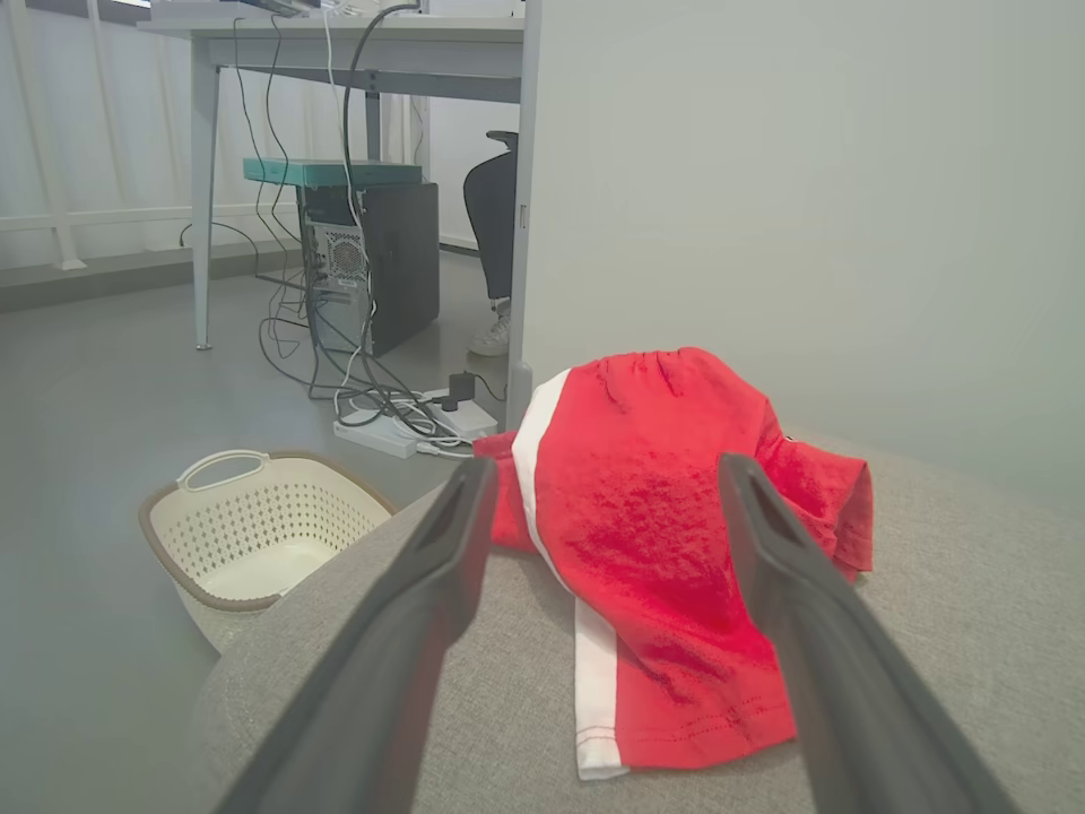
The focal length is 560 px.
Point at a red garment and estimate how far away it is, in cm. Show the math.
Pixel: (609, 507)
Endpoints: (627, 355), (768, 745)
Size in the image = √((768 - 627)² + (745 - 355)²) = 415 px
Physical size ≈ 22.6 cm
Distance = focal length × physical size / size in the image = 560 × 22.6 / 415 = 30.5 cm
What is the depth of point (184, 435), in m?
1.117
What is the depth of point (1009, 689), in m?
0.252
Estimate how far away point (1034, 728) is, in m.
0.234
